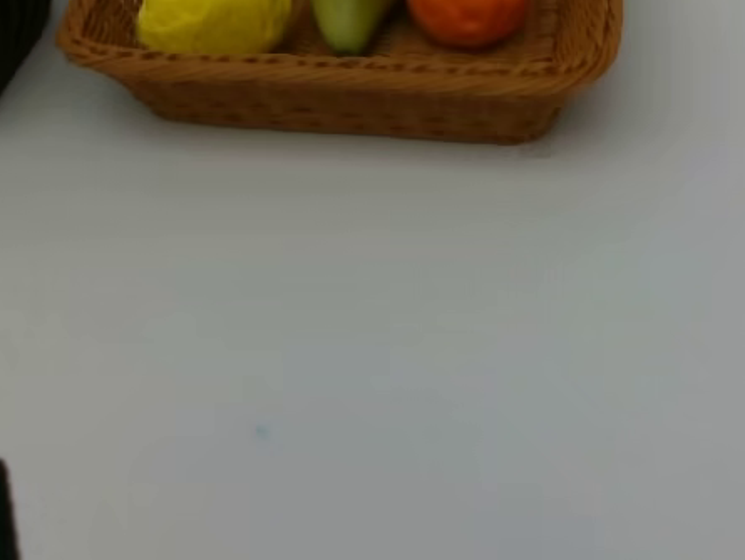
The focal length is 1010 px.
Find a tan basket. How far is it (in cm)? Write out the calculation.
Location: (355, 101)
Edges: (70, 2), (622, 13)
Apparent size = sqrt((622 - 70)^2 + (13 - 2)^2) = 552 px
Physical size ≈ 30.0 cm
Depth = focal length * physical size / apparent size = 1010 * 30.0 / 552 = 54.9 cm
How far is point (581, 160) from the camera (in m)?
0.550
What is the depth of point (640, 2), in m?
0.644
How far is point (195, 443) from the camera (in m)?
0.445
